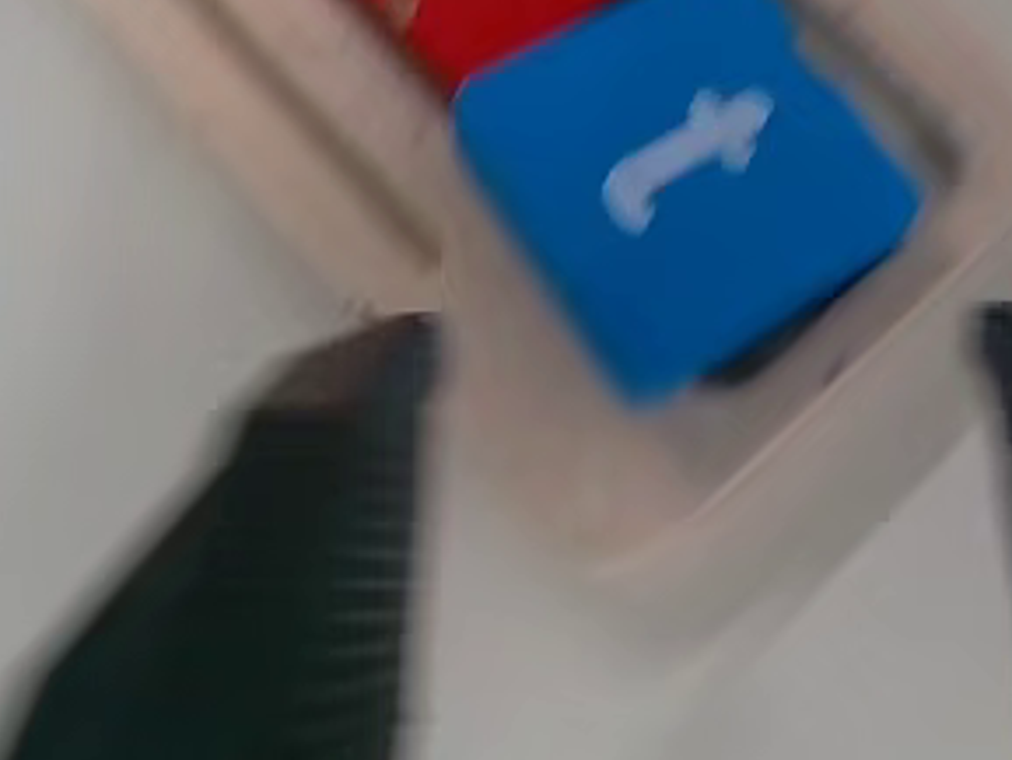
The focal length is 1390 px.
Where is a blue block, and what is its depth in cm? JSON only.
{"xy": [691, 187], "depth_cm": 12.6}
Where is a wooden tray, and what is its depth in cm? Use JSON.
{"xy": [264, 57], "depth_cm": 14.3}
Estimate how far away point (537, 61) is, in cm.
13.0
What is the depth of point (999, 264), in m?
0.133
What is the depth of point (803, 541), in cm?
12.4
